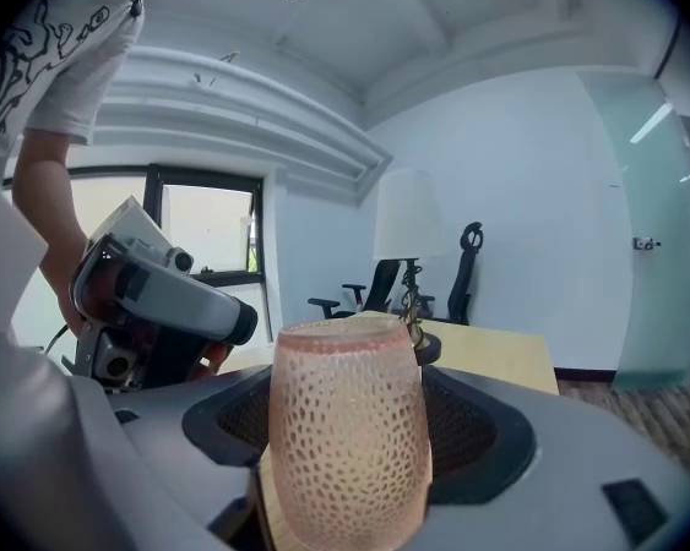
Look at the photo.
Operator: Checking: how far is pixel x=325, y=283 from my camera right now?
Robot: Approximately 171.8 centimetres.
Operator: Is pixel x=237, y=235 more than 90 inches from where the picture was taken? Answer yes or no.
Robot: No.
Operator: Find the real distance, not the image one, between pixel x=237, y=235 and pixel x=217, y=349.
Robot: Approximately 176.3 centimetres.
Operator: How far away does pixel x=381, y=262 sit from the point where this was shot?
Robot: Approximately 109.1 centimetres.
